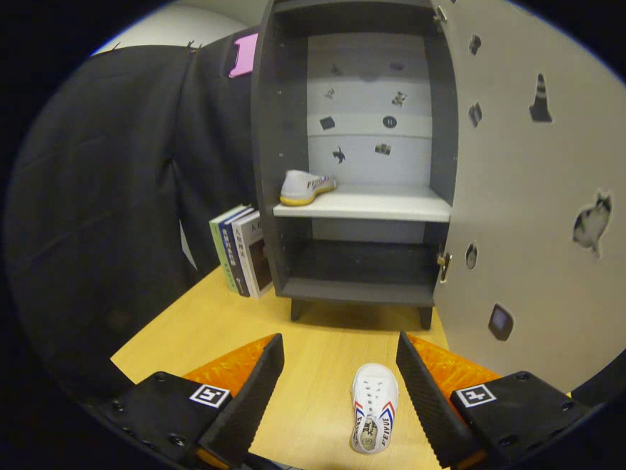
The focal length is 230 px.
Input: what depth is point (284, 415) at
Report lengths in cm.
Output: 18.3 cm from the camera.
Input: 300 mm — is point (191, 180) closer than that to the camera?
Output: nope
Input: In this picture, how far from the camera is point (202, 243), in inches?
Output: About 23.0 in from the camera.
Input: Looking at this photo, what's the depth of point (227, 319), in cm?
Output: The camera is 34.9 cm from point (227, 319).
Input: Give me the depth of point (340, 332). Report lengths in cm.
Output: That's 31.2 cm.
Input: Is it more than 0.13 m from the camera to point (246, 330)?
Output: yep
